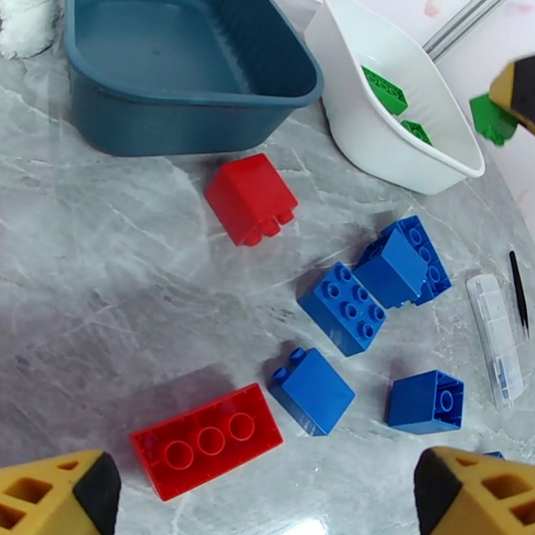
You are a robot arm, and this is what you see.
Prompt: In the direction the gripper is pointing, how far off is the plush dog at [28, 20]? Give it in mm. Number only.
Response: 179

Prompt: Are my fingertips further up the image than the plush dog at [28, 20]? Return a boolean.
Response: false

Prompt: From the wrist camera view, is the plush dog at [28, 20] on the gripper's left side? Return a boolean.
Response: true

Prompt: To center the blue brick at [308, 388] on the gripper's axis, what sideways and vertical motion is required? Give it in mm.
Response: right: 19 / down: 53

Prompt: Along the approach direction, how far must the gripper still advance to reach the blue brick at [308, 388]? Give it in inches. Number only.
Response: 3.5

